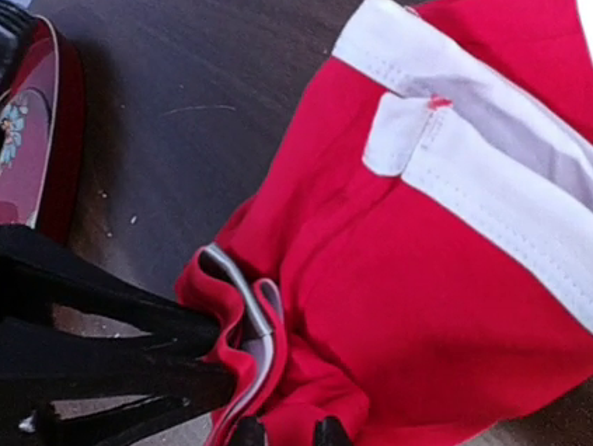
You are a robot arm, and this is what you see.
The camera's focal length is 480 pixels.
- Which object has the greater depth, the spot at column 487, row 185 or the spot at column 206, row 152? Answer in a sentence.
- That would be the spot at column 206, row 152.
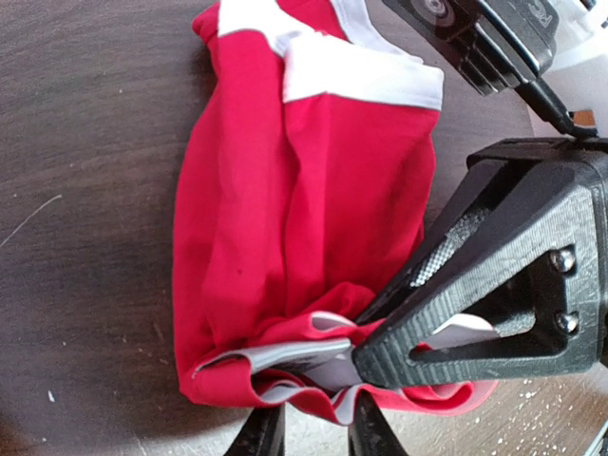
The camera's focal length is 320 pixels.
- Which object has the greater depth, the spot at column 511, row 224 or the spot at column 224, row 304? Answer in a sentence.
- That would be the spot at column 224, row 304.
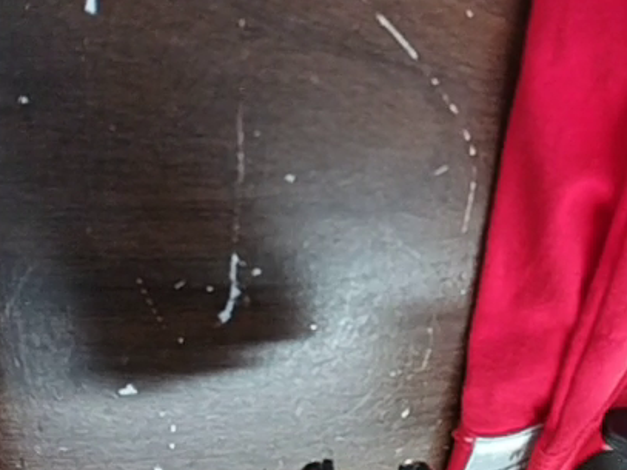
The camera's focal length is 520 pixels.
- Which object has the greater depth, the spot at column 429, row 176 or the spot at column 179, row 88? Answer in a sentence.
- That would be the spot at column 429, row 176.
